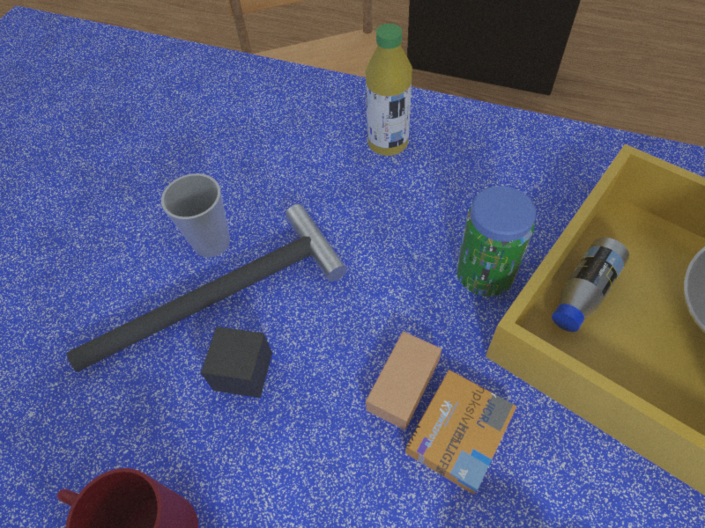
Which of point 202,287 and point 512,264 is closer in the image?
point 512,264

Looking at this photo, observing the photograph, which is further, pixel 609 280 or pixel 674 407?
pixel 609 280

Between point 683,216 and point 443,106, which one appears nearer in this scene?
point 683,216

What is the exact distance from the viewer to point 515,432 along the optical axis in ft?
1.789

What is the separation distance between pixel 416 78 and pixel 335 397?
1.944 metres

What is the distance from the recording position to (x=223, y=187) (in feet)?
2.436

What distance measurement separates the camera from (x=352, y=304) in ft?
2.081

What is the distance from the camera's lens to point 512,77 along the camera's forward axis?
2.164 metres

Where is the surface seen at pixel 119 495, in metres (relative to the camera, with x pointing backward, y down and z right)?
(-0.479, 0.203, -0.205)

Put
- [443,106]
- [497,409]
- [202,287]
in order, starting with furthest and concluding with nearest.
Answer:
[443,106]
[202,287]
[497,409]

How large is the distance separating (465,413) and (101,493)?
0.332 meters

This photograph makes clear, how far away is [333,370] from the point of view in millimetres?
590

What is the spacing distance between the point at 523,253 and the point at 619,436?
199mm

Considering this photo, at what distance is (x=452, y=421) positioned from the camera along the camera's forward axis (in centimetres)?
52.7

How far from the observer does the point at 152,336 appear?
0.623 m

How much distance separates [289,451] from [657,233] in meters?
0.504

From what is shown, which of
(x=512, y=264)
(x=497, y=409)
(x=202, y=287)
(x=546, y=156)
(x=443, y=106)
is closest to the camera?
(x=497, y=409)

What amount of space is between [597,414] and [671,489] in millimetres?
92

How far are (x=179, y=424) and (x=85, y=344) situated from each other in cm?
13.9

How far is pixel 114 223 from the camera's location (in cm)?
71.8

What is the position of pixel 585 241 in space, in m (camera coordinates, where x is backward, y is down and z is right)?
(-0.663, -0.027, 0.283)

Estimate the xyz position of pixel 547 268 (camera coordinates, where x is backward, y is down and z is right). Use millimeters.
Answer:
(-560, 5, 200)

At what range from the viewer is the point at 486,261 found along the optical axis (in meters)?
0.570
